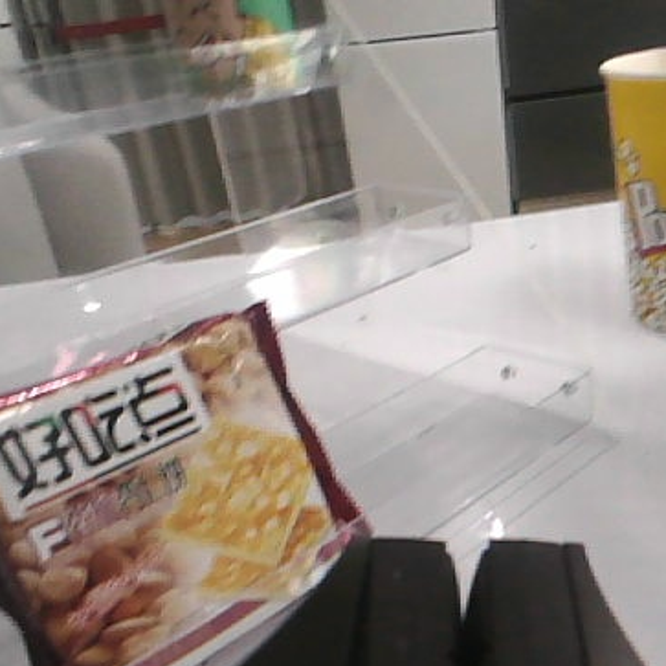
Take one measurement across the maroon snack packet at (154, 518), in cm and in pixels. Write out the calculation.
Actual span ≈ 11.9 cm
Endpoints: (80, 369), (219, 646)
Apparent span = √((219 - 80)² + (646 - 369)²) = 310 px
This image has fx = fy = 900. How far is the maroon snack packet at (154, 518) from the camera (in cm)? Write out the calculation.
Depth = focal length · actual span / apparent span = 900 · 11.9 / 310 = 34.5 cm
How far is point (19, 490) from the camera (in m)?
0.306
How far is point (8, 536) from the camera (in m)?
0.305
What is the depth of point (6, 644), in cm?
38.7
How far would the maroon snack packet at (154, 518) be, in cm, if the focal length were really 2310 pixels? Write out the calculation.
Depth = focal length · actual span / apparent span = 2310 · 11.9 / 310 = 88.7 cm
